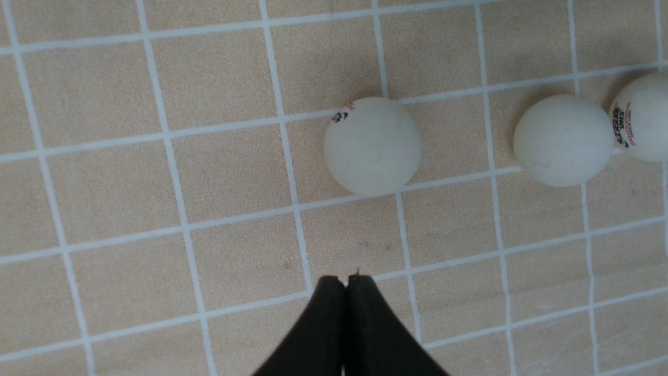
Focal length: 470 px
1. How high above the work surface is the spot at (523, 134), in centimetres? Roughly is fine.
2
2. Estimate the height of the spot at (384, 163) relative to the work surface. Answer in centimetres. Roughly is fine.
4
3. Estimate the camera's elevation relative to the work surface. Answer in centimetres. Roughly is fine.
20
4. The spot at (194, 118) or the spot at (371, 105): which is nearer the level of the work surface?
spot at (194, 118)
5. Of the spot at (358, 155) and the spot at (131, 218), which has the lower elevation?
spot at (131, 218)
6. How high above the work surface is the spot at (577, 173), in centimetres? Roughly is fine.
3
